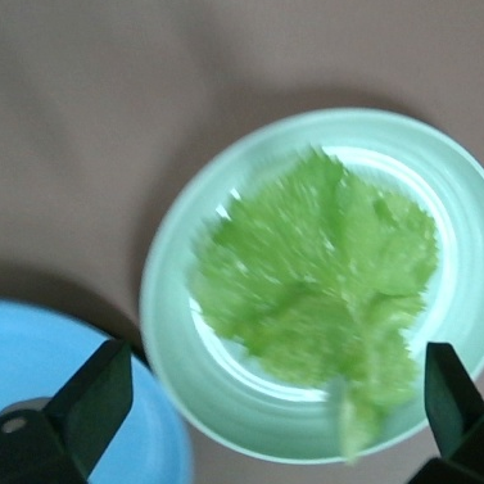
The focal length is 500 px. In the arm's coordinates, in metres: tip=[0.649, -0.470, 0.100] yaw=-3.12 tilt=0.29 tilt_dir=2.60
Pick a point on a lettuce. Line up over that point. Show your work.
Lettuce: at (319, 267)
Going straight down, the gripper lands at: (244, 263)
Offset right in the picture ≈ 0.038 m
Offset up in the picture ≈ -0.006 m
Picture right, in the arm's axes = (cos(yaw), sin(yaw)) = (cos(-3.12), sin(-3.12)) = (-1.000, -0.022)
Picture up, in the arm's axes = (-sin(yaw), cos(yaw)) = (0.022, -1.000)
Move = offset right × picture right + offset up × picture up = 0.038 × (-1.000, -0.022) + (-0.006) × (0.022, -1.000) = (-0.038, 0.005) m
Goal = tip + move = (0.649, -0.470) + (-0.038, 0.005) = (0.611, -0.465) m
Distance to move = √((-0.038)² + 0.005²) = 0.038 m
Lined up before moving (within 0.02 m)? 0.038 ≥ 0.02, so no
